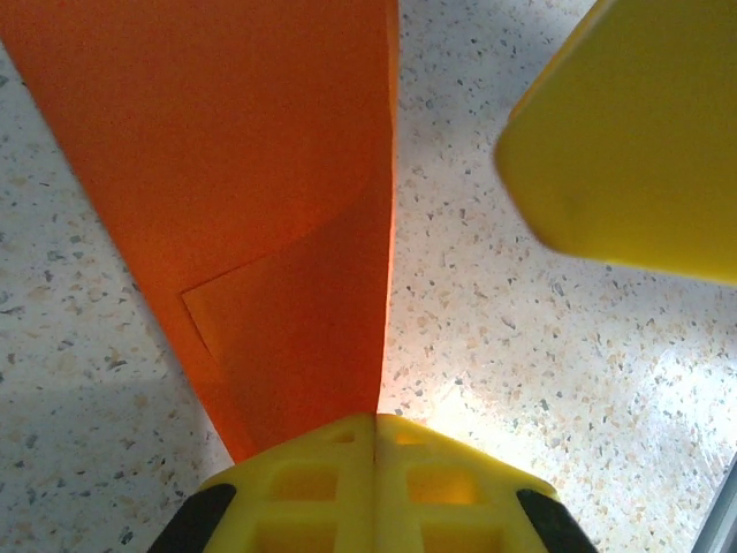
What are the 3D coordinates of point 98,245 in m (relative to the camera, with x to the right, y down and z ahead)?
(-0.068, -0.008, 0.112)

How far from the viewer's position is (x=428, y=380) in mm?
138

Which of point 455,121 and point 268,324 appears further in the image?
point 455,121

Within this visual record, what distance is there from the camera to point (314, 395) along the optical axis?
124 millimetres

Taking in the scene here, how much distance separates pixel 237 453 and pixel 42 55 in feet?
0.370

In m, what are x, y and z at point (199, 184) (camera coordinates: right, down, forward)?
(-0.046, -0.025, 0.122)

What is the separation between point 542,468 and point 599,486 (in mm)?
25

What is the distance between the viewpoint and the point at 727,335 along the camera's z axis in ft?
0.627

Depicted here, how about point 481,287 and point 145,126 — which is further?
point 481,287

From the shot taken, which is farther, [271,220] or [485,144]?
[485,144]

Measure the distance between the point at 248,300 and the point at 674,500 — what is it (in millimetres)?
169

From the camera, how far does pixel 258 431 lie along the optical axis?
0.116 metres

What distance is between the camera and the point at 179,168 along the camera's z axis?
0.121m

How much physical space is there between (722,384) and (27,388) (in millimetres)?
241

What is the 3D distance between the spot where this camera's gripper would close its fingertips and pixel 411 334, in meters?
0.050

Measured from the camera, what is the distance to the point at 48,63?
0.371 feet

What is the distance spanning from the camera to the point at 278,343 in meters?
0.123

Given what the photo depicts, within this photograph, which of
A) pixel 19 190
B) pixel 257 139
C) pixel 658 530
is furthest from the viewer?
pixel 658 530

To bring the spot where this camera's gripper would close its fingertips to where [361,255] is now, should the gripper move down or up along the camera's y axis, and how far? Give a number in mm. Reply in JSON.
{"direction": "up", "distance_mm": 41}

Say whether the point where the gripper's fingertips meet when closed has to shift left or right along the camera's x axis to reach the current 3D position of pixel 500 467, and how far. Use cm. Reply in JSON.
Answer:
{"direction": "right", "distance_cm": 1.9}

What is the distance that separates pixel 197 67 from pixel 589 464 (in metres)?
0.178

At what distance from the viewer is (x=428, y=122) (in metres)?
0.156

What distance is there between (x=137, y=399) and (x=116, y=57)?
9.0 centimetres

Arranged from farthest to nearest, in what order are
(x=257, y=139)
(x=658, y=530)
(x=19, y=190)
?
(x=658, y=530) > (x=257, y=139) > (x=19, y=190)

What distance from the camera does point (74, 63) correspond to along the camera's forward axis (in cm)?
11.5

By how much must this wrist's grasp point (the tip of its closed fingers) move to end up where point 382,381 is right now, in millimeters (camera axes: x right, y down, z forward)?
(3, -3, 39)

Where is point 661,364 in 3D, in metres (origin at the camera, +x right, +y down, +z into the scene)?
(0.115, 0.035, 0.174)
